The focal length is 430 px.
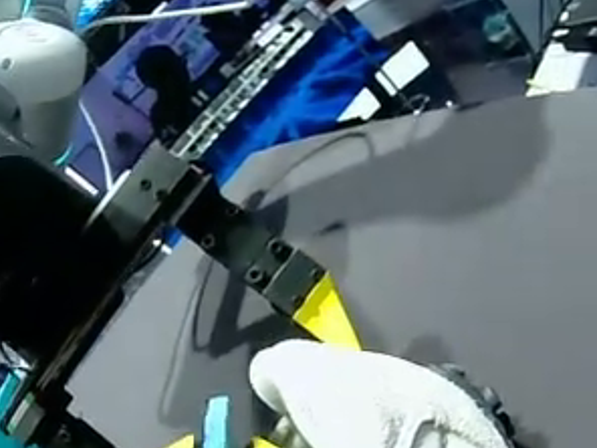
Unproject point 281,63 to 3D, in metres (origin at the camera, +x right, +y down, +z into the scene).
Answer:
(-0.082, -0.975, 2.466)

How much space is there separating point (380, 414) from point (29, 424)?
0.14 meters

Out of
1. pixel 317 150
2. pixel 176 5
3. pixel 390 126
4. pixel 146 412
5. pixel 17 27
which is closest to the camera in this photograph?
pixel 17 27

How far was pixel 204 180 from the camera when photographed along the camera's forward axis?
147 millimetres

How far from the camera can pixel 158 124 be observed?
237.0 centimetres

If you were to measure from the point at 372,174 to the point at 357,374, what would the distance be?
355 mm

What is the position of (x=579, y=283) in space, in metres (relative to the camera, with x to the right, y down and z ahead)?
(0.142, 0.024, 0.179)

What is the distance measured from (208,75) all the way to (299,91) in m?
0.55

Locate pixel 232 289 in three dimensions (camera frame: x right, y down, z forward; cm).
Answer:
(-7.6, 7.6, 49.0)

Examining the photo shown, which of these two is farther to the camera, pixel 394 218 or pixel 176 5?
pixel 176 5

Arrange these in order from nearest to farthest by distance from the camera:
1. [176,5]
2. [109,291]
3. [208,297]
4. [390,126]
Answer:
1. [109,291]
2. [390,126]
3. [208,297]
4. [176,5]

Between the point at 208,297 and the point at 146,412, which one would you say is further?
the point at 208,297

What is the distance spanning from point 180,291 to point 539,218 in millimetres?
534

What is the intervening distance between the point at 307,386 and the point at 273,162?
67.1cm

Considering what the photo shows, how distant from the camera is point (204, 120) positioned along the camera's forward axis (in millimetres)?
2392

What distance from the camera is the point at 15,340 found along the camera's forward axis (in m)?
0.13

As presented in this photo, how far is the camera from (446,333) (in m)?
0.23

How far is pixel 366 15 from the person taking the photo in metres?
3.71

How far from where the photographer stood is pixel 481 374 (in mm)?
189

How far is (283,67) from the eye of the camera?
8.106ft

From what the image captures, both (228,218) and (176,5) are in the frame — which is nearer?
(228,218)

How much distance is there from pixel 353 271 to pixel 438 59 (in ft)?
9.28

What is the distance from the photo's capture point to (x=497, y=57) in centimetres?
206.5
